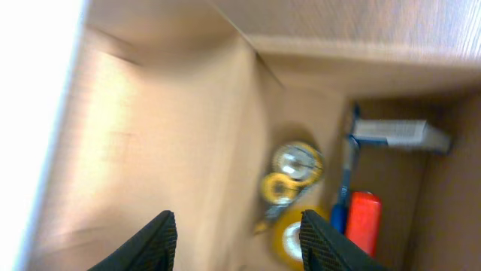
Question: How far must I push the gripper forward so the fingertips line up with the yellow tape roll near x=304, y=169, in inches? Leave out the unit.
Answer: 4.7

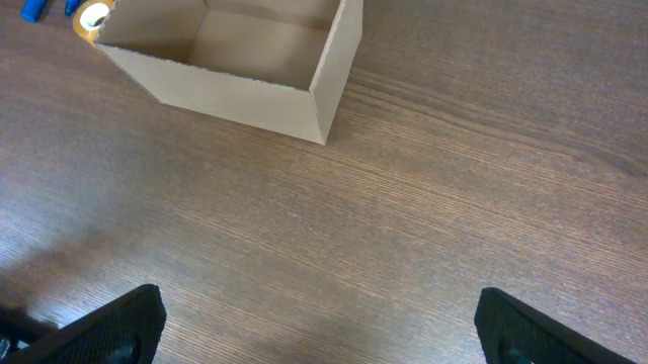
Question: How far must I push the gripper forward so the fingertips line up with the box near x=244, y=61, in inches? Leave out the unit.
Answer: 12.5

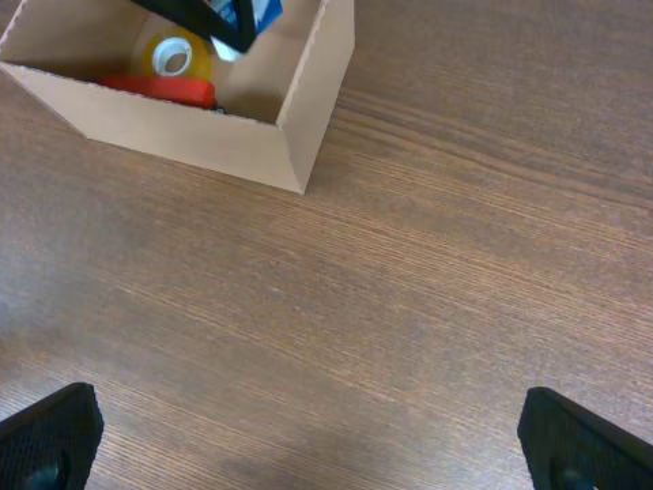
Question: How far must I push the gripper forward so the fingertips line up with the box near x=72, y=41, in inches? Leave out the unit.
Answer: 10.5

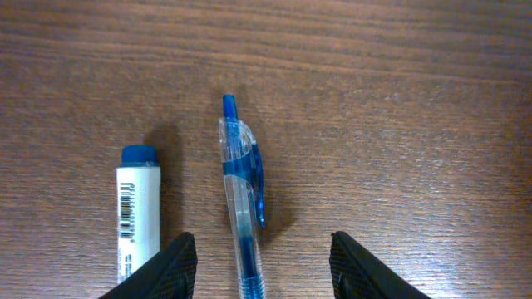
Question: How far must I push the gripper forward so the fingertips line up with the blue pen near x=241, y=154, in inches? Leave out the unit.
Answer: 1.0

